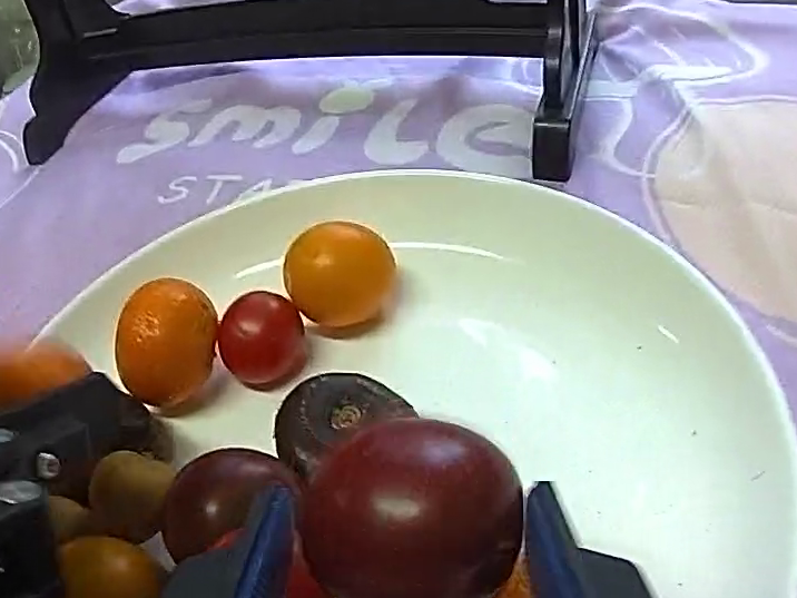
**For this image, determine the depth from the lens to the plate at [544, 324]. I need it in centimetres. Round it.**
approximately 23 centimetres

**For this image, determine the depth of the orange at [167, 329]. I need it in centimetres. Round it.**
approximately 21 centimetres

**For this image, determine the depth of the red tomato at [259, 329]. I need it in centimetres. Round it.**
approximately 22 centimetres

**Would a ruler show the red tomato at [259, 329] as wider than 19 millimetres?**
yep

